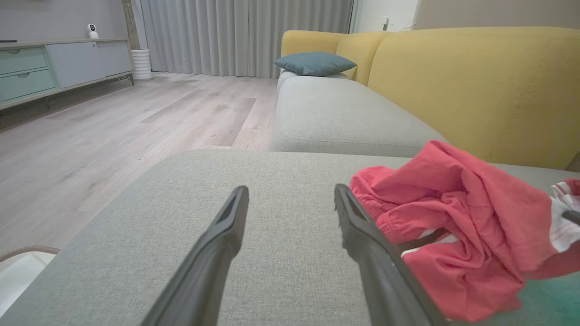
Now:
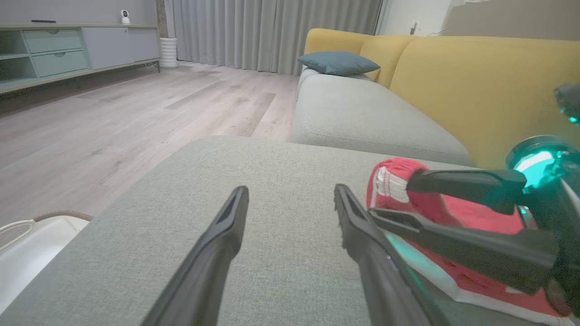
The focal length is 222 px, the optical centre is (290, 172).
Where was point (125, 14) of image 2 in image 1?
[92, 28]
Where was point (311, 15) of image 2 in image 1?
[284, 17]
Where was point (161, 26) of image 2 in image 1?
[132, 37]
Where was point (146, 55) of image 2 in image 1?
[118, 68]
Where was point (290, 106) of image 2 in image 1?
[271, 110]
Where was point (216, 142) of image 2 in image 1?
[189, 159]
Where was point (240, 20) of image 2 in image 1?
[213, 26]
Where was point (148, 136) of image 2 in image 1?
[124, 153]
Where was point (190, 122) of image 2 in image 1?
[168, 134]
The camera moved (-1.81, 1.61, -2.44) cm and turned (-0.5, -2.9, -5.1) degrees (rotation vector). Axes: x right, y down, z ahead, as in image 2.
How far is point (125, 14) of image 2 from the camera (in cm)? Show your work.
Match in image 1: (92, 28)
Lens distortion: too large to triangulate
Depth by eye ≈ 230.6 cm
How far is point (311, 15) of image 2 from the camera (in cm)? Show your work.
Match in image 1: (284, 17)
Lens distortion: small
Corrected for the turn = (284, 17) rotated by (0.5, 2.9, 5.1) degrees = (309, 14)
Parallax in x = 309 − 311 = -2 px, too small to triangulate
Depth by eye ≈ 313.6 cm
